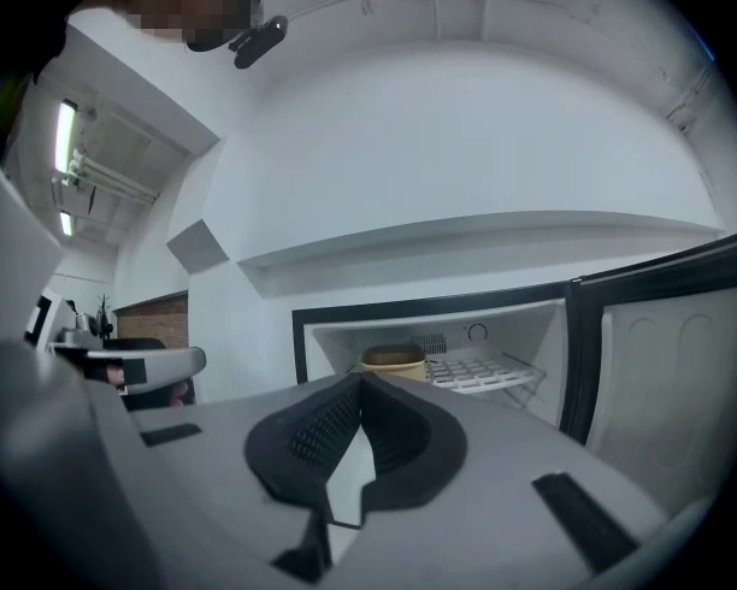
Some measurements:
(1) Which of the spot at pixel x=525, y=375 and the spot at pixel x=377, y=173 is at the greater distance from the camera?
Solution: The spot at pixel x=377, y=173.
(2) State how much farther from the camera the spot at pixel x=212, y=360 is than the spot at pixel x=495, y=367. Give it in millimeters.
Solution: 339 millimeters.
(3) At what distance from the camera does the spot at pixel x=235, y=330 appear? Give it in millimeters.
Solution: 643 millimeters.
